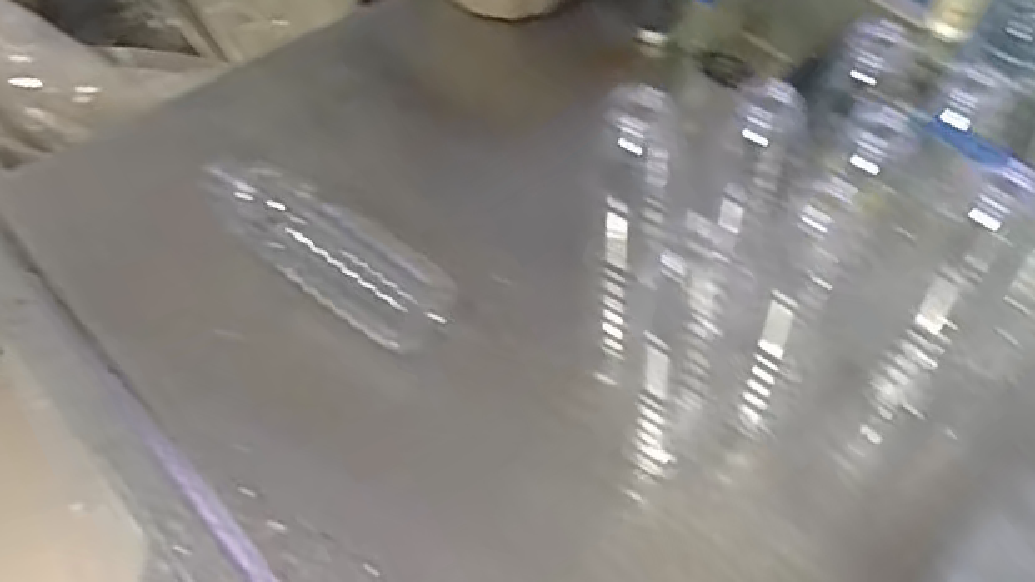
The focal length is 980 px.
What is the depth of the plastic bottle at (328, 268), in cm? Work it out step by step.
Edges: (207, 165), (443, 328)
Real size ≈ 19.7 cm
Size in pixels = √((443 - 207)² + (328 - 165)²) = 287 px
Distance from the camera = focal length · real size / size in pixels = 980 · 19.7 / 287 = 67.3 cm
